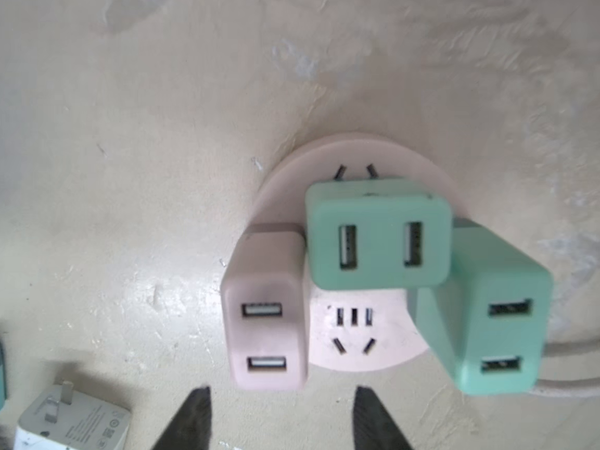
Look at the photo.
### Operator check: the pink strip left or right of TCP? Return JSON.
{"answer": "right"}

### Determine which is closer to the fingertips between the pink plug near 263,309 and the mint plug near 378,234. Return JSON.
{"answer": "pink plug"}

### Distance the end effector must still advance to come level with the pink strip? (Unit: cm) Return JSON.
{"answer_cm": 5.8}

